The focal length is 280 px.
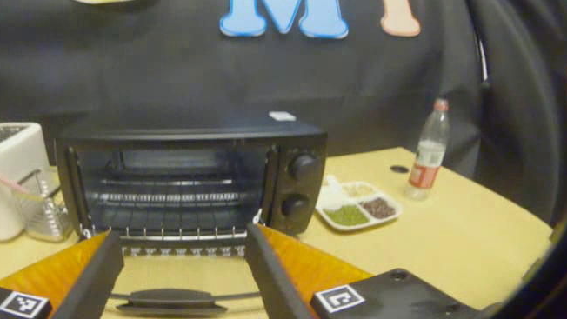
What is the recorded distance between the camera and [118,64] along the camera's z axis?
47.0 cm

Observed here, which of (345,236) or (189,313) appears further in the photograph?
(345,236)

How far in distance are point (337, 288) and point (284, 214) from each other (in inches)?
9.77

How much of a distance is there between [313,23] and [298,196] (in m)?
0.482

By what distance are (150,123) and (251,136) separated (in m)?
0.137

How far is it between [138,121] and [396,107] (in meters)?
0.677

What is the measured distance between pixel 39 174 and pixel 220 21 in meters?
0.514

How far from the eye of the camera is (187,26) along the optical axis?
49.6 centimetres

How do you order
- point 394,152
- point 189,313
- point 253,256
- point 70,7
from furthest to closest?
1. point 394,152
2. point 70,7
3. point 189,313
4. point 253,256

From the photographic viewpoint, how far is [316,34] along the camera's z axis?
605 mm

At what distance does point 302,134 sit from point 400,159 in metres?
0.477

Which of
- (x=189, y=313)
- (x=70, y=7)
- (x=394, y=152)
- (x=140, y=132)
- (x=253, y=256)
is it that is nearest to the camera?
(x=253, y=256)

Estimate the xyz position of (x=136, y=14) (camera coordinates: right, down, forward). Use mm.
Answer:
(-286, -342, 439)

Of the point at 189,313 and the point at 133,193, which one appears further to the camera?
the point at 133,193

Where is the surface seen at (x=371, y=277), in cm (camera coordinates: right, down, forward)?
(4.0, 5.3, 9.8)

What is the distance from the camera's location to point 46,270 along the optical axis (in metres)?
0.078

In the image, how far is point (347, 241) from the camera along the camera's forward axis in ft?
1.277

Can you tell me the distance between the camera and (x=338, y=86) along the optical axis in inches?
26.00

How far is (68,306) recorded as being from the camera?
0.063 meters

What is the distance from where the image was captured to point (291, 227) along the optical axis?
1.166 ft

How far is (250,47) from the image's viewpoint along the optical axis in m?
0.562

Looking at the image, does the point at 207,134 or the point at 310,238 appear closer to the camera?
the point at 207,134

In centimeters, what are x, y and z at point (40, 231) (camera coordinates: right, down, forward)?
(-33.2, 14.7, 28.3)
